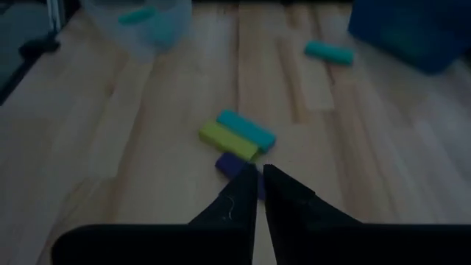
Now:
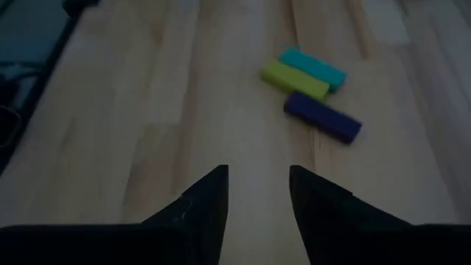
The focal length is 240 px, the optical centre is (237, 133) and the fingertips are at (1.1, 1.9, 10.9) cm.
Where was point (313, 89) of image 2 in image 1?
[244, 150]
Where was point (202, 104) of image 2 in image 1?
[139, 159]
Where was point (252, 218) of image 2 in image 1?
out of view
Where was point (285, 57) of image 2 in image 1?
[222, 119]
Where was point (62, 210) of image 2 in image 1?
out of view
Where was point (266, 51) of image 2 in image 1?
[207, 112]
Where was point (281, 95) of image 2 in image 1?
[215, 154]
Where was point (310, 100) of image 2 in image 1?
[239, 160]
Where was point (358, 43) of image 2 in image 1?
[291, 108]
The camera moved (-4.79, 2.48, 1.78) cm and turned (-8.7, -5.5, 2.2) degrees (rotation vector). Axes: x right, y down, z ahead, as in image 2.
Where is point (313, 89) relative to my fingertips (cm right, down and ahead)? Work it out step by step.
Same point in image 1: (244, 150)
Lens distortion: small
With the camera's turn undone = (244, 150) rotated by (8.7, 5.5, -2.2) degrees = (267, 113)
Shift in x = 267 - 313 = -46 px
Pixels from centre = 267 - 237 = 30 px
Depth = (focal length * move right - pixels from centre * move ahead) / shift = (240 * (-4.79) - 30 * 1.78) / (-46) = (-1149.6 - 53.4) / (-46) = -1203 / (-46) = 26.2 cm
Right of the camera = (x - centre x) * depth / focal length = (313 - 237) * 26.2 / 240 = 8.3 cm
Down from the camera = (y - centre y) * depth / focal length = (89 - 133) * 26.2 / 240 = -4.8 cm
From the fingertips = (right, down, depth) - fingertips = (8.3, -4.8, 26.2) - (1.1, 1.9, 10.9) = (7.2, -6.7, 15.3) cm
Between the fingers? no
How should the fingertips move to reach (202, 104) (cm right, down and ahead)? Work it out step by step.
Same point in image 1: (139, 159)
Lens distortion: small
With the camera's turn undone = (139, 159) rotated by (8.7, 5.5, -2.2) degrees = (166, 125)
Shift in x = 166 - 202 = -36 px
Pixels from centre = 166 - 237 = -71 px
Depth = (focal length * move right - pixels from centre * move ahead) / shift = (240 * (-4.79) - (-71) * 1.78) / (-36) = (-1149.6 - (-126.38)) / (-36) = -1023.22 / (-36) = 28.4 cm
Right of the camera = (x - centre x) * depth / focal length = (202 - 237) * 28.4 / 240 = -4.1 cm
Down from the camera = (y - centre y) * depth / focal length = (104 - 133) * 28.4 / 240 = -3.4 cm
From the fingertips = (right, down, depth) - fingertips = (-4.1, -3.4, 28.4) - (1.1, 1.9, 10.9) = (-5.2, -5.3, 17.5) cm
Between the fingers? no
